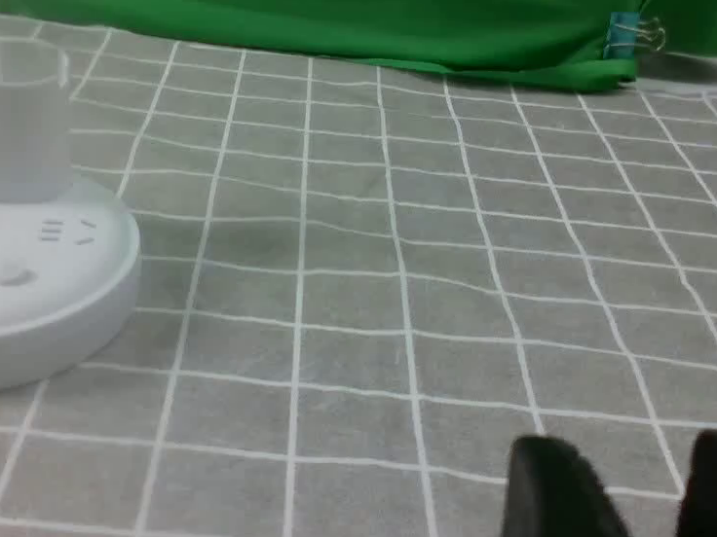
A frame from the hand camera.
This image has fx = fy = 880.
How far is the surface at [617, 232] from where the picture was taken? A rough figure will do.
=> The depth is 0.50 m.
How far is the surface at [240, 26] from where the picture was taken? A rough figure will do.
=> The depth is 0.65 m.
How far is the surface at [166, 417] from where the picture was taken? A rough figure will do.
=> The depth is 0.33 m.
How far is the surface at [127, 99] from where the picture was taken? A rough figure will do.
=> The depth is 0.55 m.
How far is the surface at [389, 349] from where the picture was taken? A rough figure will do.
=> The depth is 0.38 m.
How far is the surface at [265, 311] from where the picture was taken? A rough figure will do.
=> The depth is 0.39 m.
